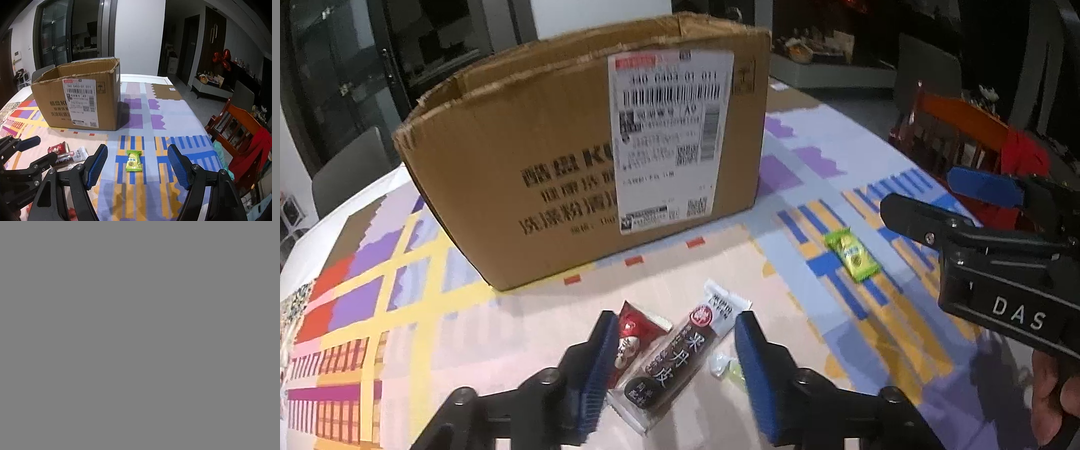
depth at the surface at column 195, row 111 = 166 centimeters.
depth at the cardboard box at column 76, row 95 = 18 centimeters.
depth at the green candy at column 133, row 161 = 19 centimeters.
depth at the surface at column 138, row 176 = 18 centimeters.
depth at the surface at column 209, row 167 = 19 centimeters.
